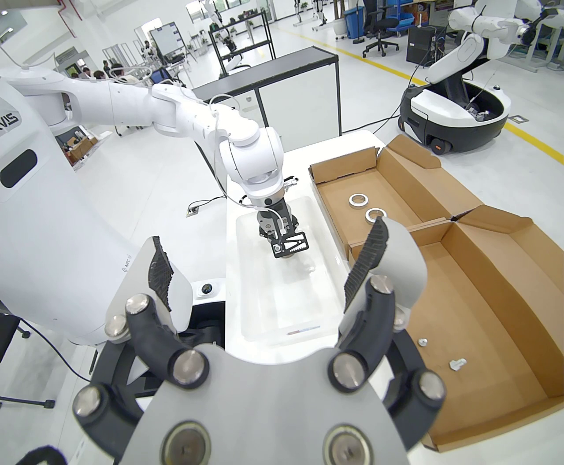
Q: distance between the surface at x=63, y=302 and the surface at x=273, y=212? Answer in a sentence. The estimated distance from the surface at x=273, y=212 to the surface at x=63, y=302 is 38.0 cm.
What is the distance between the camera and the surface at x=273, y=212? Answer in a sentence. From the viewpoint of this photo, the surface at x=273, y=212 is 40.7 cm away.
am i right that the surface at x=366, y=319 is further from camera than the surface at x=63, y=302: No
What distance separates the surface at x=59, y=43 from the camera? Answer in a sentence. The surface at x=59, y=43 appears at a camera distance of 431.5 cm.
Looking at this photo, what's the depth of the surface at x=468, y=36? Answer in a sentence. From the lens, the surface at x=468, y=36 is about 114.1 cm away.
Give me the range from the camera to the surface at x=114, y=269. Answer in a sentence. The distance from the camera to the surface at x=114, y=269 comes out to 39.4 cm.
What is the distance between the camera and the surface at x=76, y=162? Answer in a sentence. The depth of the surface at x=76, y=162 is 381.0 cm.
